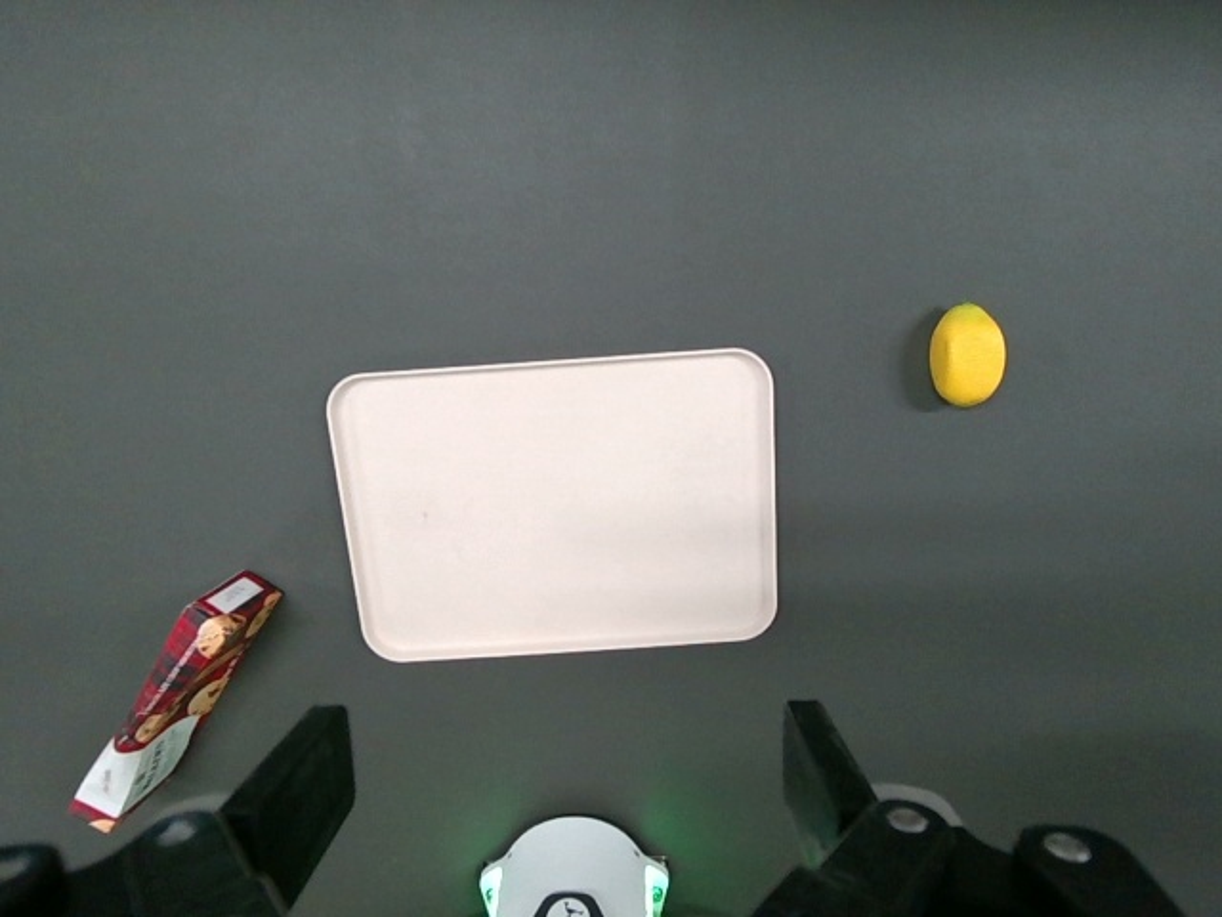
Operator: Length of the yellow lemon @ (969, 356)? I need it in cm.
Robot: Roughly 8.3cm at its longest.
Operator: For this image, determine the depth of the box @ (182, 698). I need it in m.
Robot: It's roughly 0.607m from the lens.
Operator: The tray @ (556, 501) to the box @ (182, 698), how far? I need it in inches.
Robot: ~13.7in
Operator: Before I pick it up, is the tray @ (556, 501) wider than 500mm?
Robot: Nope
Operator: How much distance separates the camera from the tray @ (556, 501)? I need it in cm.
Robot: Roughly 64.1cm from the viewpoint.
